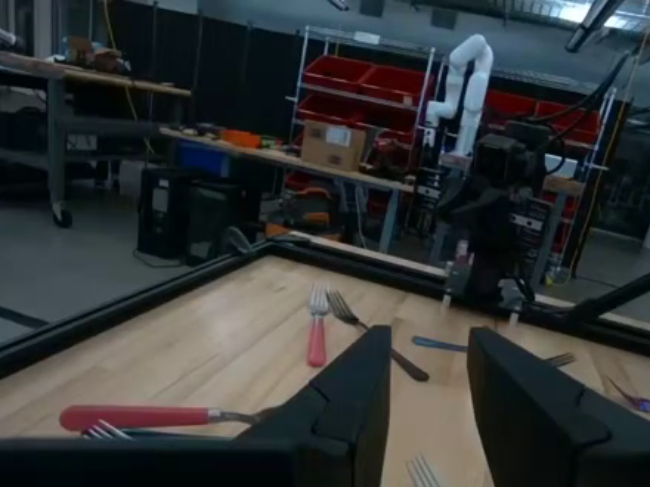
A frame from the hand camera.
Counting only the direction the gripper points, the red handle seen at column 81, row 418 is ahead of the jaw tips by 17.8 cm.
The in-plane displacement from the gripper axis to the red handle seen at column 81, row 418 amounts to 22.8 cm to the left and 15.4 cm down.
